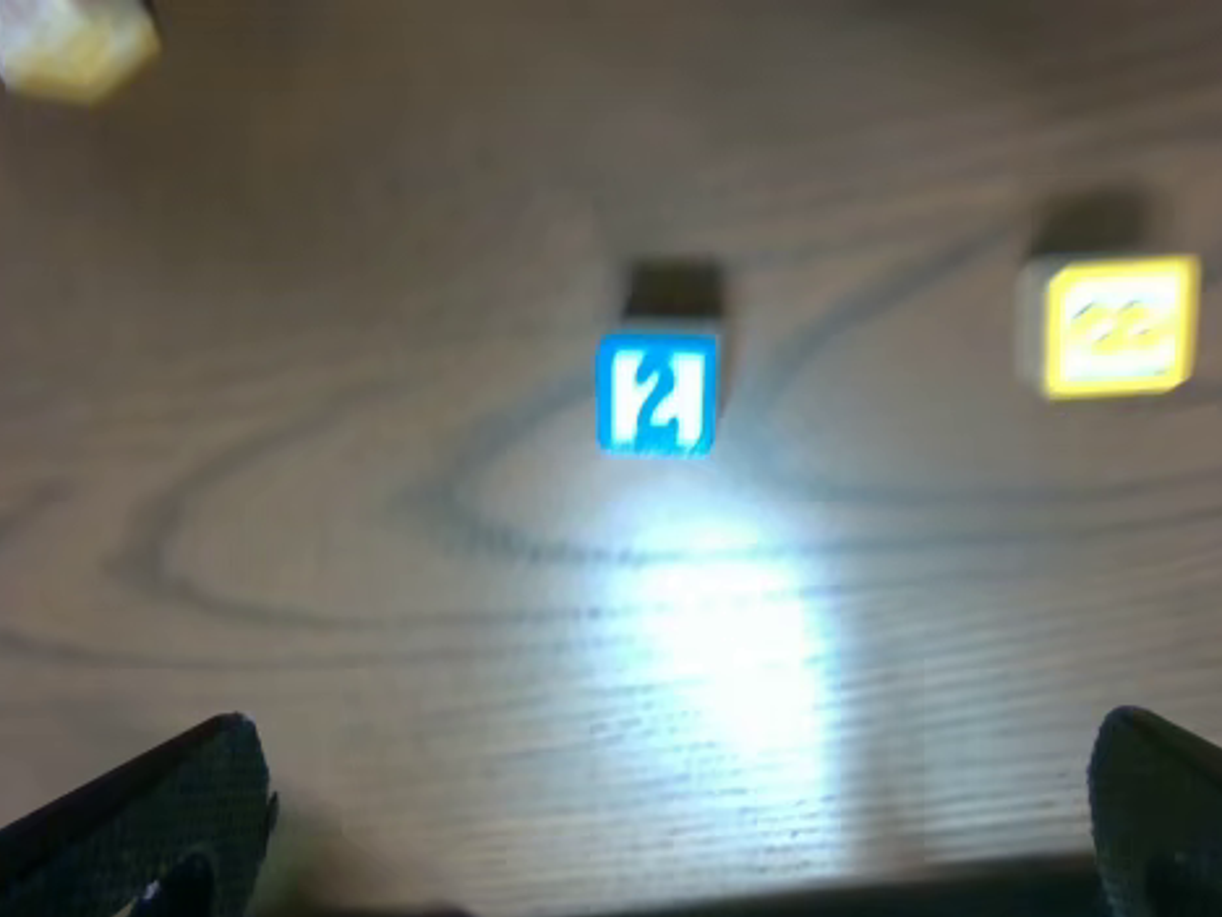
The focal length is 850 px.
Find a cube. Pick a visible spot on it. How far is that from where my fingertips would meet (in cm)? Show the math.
Where the fingertips would meet: at (664, 777), depth: about 9.5 cm
Cube: at (1105, 343), depth: about 19.3 cm
Forward = object depth - fingertip depth = 19.3 - 9.5 = 9.8 cm
Right of the fingertips: about 10.1 cm
Down from the fingertips: about -6.3 cm
Distance = sqrt(forward^2 + right^2 + down^2) = sqrt(9.8^2 + 10.1^2 + (-6.3)^2) = 15.4 cm
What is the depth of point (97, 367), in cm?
26.8
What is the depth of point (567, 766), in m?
0.287
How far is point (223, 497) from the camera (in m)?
0.275
